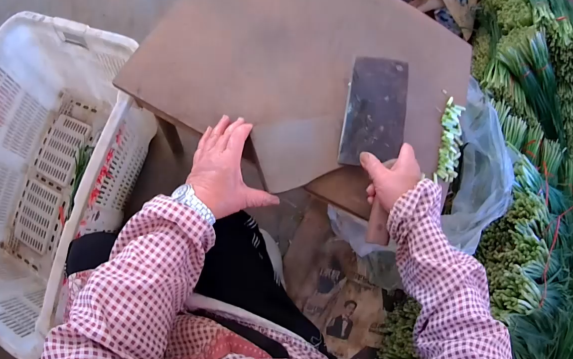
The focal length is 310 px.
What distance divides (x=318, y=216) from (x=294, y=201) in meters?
0.08

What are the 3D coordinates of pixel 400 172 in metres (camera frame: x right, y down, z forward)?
(0.153, -0.007, 0.395)

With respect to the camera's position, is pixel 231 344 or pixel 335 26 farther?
pixel 335 26

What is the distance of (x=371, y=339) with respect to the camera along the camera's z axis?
0.81 metres

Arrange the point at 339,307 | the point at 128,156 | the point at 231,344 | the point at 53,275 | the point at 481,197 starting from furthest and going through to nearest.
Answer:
the point at 339,307 → the point at 481,197 → the point at 128,156 → the point at 53,275 → the point at 231,344

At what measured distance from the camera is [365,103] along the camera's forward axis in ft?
1.49

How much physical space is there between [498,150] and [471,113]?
0.493 feet

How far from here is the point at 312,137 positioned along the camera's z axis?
447mm

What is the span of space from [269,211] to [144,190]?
0.35m

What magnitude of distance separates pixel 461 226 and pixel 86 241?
2.568 ft

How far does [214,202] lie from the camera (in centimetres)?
37.0

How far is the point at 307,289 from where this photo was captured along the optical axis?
2.677 ft

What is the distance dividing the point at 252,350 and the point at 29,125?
90.1cm

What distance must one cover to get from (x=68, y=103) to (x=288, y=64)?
0.76 m

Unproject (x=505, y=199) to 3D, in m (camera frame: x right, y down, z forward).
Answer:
(0.512, 0.064, 0.591)

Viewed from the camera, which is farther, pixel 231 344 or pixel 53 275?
pixel 53 275

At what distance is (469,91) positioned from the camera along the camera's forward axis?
2.389 feet

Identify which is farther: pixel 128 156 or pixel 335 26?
pixel 128 156

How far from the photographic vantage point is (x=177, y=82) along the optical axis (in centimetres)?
43.5

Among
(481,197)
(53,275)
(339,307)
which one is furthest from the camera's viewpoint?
(339,307)

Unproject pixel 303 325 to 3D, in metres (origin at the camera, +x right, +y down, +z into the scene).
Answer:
(0.026, 0.218, 0.423)

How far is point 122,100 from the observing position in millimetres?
473

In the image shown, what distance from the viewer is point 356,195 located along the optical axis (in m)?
0.46
